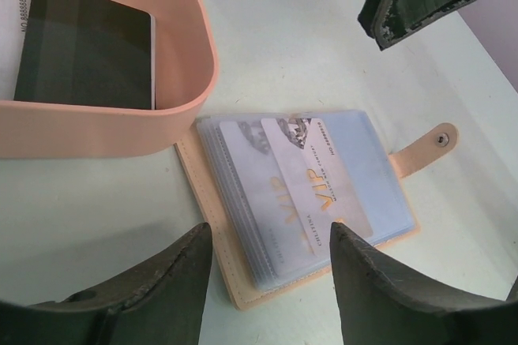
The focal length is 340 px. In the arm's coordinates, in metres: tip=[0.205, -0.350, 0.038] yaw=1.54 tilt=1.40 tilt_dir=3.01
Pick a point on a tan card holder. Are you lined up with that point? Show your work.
Tan card holder: pixel (436, 144)
Spot straight below the gripper: (251, 244)
Offset right in the image ≈ 0.132 m
Offset up in the image ≈ 0.090 m
Image right, in the arm's axes = (cos(yaw), sin(yaw)) = (cos(1.54), sin(1.54)) = (0.031, 1.000)
Image up, in the arm's axes = (-sin(yaw), cos(yaw)) = (-1.000, 0.031)
Move = offset right · image right + offset up · image up = 0.132 · (0.031, 1.000) + 0.090 · (-1.000, 0.031) = (-0.086, 0.135) m
Goal = tip + move = (0.205, -0.350) + (-0.086, 0.135) = (0.119, -0.215) m
Length of the move = √((-0.086)² + 0.135²) = 0.160 m
Lined up (within 0.02 m)? 0.160 ≥ 0.02, so no
